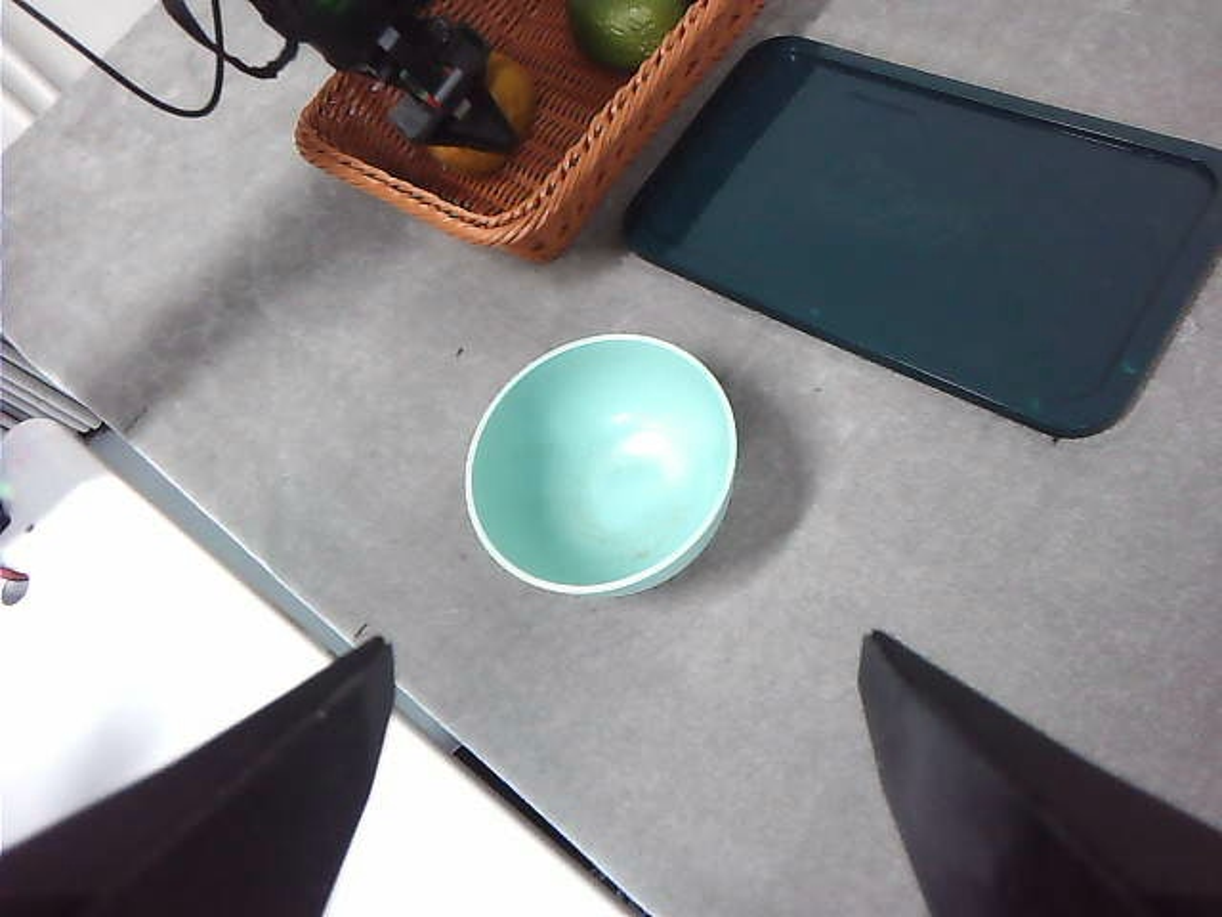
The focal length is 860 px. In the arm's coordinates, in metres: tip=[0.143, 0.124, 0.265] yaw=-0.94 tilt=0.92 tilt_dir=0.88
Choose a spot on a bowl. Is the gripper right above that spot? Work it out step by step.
Bowl: pixel (600, 465)
Spot straight below the gripper: (821, 834)
Gap right in the picture ≈ -0.086 m
Gap up in the picture ≈ 0.165 m
Picture right, in the arm's axes = (cos(yaw), sin(yaw)) = (cos(-0.94), sin(-0.94)) = (0.590, -0.808)
Picture up, in the arm's axes = (-sin(yaw), cos(yaw)) = (0.808, 0.590)
Move = gap right × picture right + gap up × picture up = -0.086 × (0.590, -0.808) + 0.165 × (0.808, 0.590) = (0.083, 0.167) m
Target = tip + move = (0.143, 0.124) + (0.083, 0.167) = (0.226, 0.291) m
Distance to move = √(0.083² + 0.167²) = 0.186 m
Lined up (within 0.02 m)? 0.186 ≥ 0.02, so no
